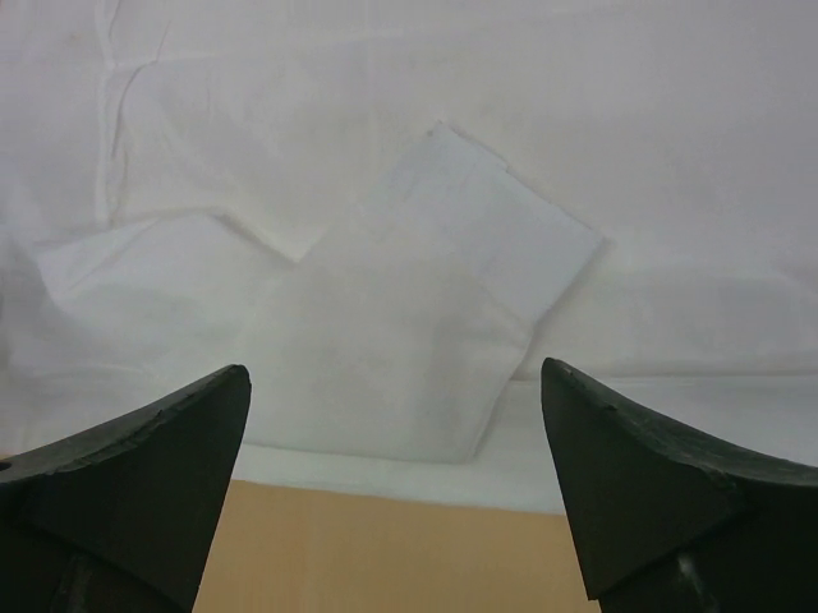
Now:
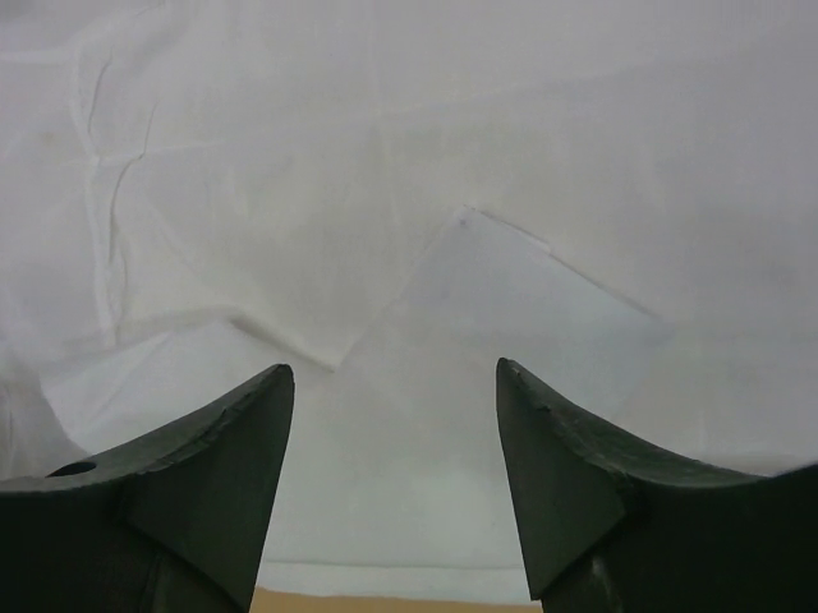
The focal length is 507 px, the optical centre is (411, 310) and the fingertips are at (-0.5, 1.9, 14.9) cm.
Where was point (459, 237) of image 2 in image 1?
[425, 146]
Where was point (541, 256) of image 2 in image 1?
[498, 170]
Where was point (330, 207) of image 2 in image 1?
[315, 116]
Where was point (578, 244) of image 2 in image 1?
[531, 161]
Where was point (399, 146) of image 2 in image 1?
[381, 65]
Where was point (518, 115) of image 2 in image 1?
[487, 43]
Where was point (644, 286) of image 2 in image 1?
[585, 202]
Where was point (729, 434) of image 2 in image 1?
[651, 341]
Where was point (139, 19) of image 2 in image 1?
out of view
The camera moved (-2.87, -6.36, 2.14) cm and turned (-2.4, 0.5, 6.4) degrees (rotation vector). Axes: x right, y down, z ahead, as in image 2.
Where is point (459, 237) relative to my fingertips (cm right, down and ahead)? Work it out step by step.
In image 1: (425, 146)
Lens distortion: small
Corrected for the turn = (425, 146) rotated by (2.4, -0.5, -6.4) degrees = (401, 122)
Disparity in y = 122 - 237 = -115 px
Pixels from centre = 122 - 310 = -188 px
Depth = (focal length * move down - pixels from centre * move ahead) / disparity = (507 * (-6.36) - (-188) * 2.14) / (-115) = (-3224.52 - (-402.32)) / (-115) = -2822.2 / (-115) = 24.5 cm
Right of the camera = (x - centre x) * depth / focal length = (459 - 411) * 24.5 / 507 = 2.3 cm
Down from the camera = (y - centre y) * depth / focal length = (237 - 310) * 24.5 / 507 = -3.5 cm
Offset = (right, down, depth) - fingertips = (2.3, -3.5, 24.5) - (-0.5, 1.9, 14.9) = (2.8, -5.4, 9.6) cm
Between the fingers? no
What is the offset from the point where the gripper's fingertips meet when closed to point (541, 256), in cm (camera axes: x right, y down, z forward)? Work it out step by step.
In image 1: (498, 170)
Lens distortion: small
Corrected for the turn = (498, 170) rotated by (2.4, -0.5, -6.4) degrees = (477, 138)
Disparity in y = 138 - 256 = -118 px
Pixels from centre = 138 - 310 = -172 px
Depth = (focal length * move down - pixels from centre * move ahead) / disparity = (507 * (-6.36) - (-172) * 2.14) / (-118) = (-3224.52 - (-368.08)) / (-118) = -2856.44 / (-118) = 24.2 cm
Right of the camera = (x - centre x) * depth / focal length = (541 - 411) * 24.2 / 507 = 6.2 cm
Down from the camera = (y - centre y) * depth / focal length = (256 - 310) * 24.2 / 507 = -2.6 cm
Offset = (right, down, depth) - fingertips = (6.2, -2.6, 24.2) - (-0.5, 1.9, 14.9) = (6.7, -4.5, 9.3) cm
Between the fingers? no
